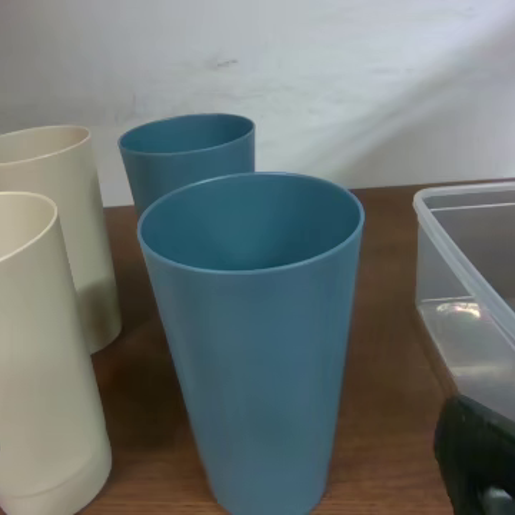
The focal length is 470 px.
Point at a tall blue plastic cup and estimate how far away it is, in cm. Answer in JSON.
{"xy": [251, 235], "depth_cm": 24.1}
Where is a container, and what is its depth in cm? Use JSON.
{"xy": [511, 235], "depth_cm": 35.4}
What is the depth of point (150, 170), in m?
0.295
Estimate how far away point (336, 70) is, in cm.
54.6
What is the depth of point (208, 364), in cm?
18.3
